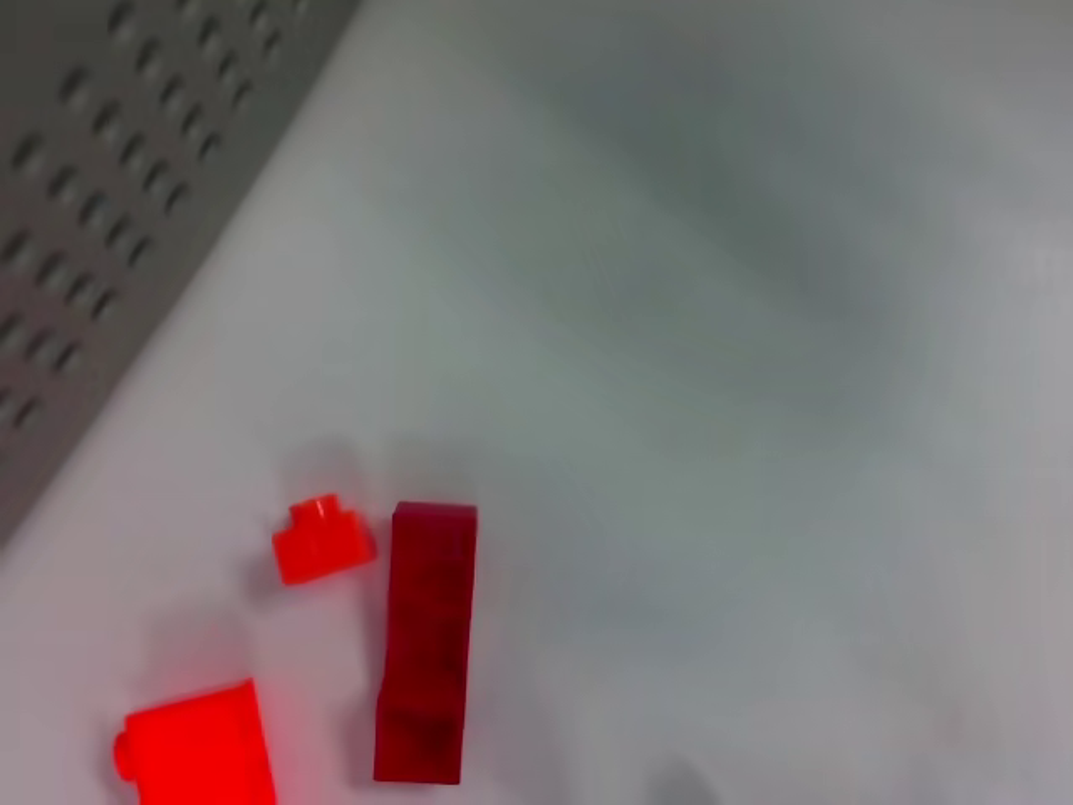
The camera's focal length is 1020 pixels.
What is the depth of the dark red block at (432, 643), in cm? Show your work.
True size ≈ 1.5 cm
Opposite edges: (388, 641), (469, 646)
Size in the image = √((469 − 388)² + (646 − 641)²) = 81 px
Depth = focal length × true size / size in the image = 1020 × 1.5 / 81 = 18.9 cm
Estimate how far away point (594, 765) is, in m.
0.192
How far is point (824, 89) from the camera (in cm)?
20.9
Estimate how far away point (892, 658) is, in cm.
19.6
